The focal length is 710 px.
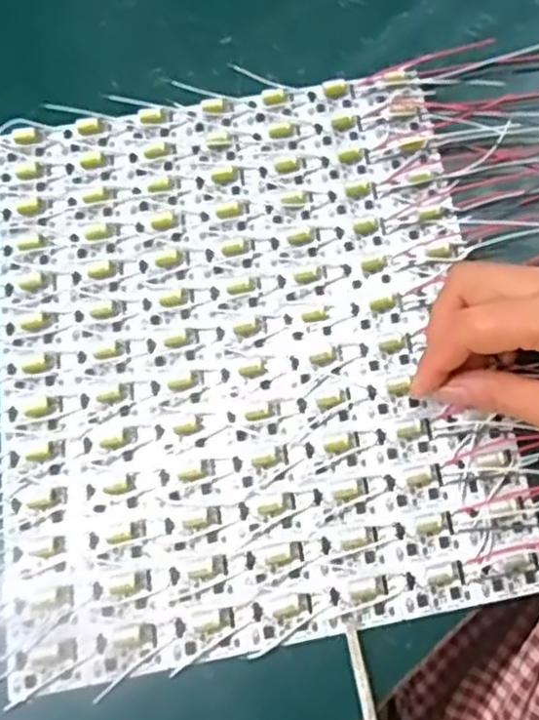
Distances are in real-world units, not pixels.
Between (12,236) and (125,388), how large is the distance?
10.7cm

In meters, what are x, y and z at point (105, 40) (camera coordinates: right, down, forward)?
(-0.096, -0.191, 0.436)

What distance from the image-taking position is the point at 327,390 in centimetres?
35.0

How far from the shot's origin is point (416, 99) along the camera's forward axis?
0.393 m

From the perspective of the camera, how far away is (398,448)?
0.338m

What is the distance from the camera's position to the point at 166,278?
37.8 cm

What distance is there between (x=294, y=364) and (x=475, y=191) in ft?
0.445

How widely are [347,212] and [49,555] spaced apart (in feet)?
0.731

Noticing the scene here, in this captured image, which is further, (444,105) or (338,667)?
(444,105)

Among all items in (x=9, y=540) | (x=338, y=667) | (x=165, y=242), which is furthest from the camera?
(x=165, y=242)

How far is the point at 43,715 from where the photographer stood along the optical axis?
0.327 metres

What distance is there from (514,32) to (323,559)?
1.044ft

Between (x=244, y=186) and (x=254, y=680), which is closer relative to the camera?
(x=254, y=680)

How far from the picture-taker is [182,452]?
35.1 centimetres

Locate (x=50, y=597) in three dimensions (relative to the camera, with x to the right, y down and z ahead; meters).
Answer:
(-0.096, 0.106, 0.337)

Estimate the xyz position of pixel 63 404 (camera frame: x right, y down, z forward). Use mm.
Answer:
(-99, 21, 366)

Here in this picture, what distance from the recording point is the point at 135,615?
0.330 metres

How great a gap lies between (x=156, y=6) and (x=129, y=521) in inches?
12.09

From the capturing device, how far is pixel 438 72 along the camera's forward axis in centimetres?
39.5

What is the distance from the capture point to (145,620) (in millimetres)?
328

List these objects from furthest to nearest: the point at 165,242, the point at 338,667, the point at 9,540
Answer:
1. the point at 165,242
2. the point at 9,540
3. the point at 338,667

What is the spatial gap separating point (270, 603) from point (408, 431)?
0.328 ft
